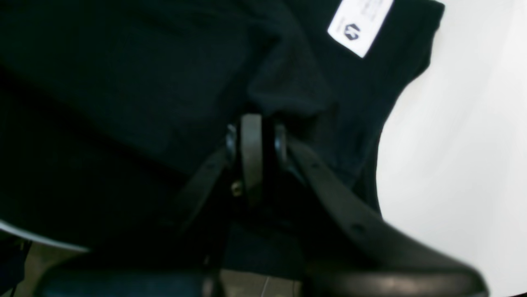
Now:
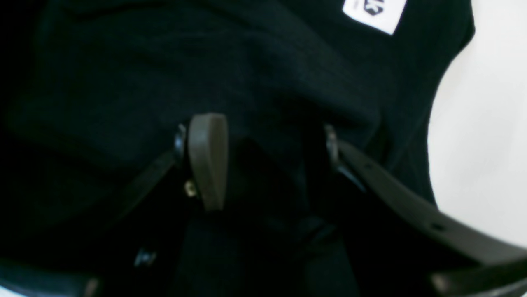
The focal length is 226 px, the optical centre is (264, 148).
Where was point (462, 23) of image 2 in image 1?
[419, 56]
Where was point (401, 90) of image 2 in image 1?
[368, 100]
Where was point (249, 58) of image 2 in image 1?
[248, 51]
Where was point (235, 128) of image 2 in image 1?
[228, 109]
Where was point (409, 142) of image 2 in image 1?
[368, 143]
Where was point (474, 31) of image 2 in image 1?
[429, 64]
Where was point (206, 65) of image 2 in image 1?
[210, 50]
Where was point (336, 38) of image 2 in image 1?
[323, 48]
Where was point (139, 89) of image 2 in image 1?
[146, 60]
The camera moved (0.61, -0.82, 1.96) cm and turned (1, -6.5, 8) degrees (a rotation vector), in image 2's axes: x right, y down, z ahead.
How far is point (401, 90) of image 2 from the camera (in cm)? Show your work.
In image 1: (368, 100)
Lens distortion: small
Corrected for the turn = (368, 100) rotated by (-1, 6.5, -8) degrees = (392, 85)
Shift in x = 392 - 401 = -9 px, too small to triangulate
Depth by eye: about 12.1 cm
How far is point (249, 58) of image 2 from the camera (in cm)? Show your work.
In image 1: (248, 51)
Lens distortion: small
Corrected for the turn = (248, 51) rotated by (-1, 6.5, -8) degrees = (261, 57)
Shift in x = 261 - 249 = 12 px
Pixels from centre = 261 - 264 = -3 px
Depth = (focal length * move right - pixels from centre * move ahead) / shift = (226 * 0.61 - (-3) * 1.96) / 12 = (137.86 - (-5.88)) / 12 = 143.74 / 12 = 12.0 cm
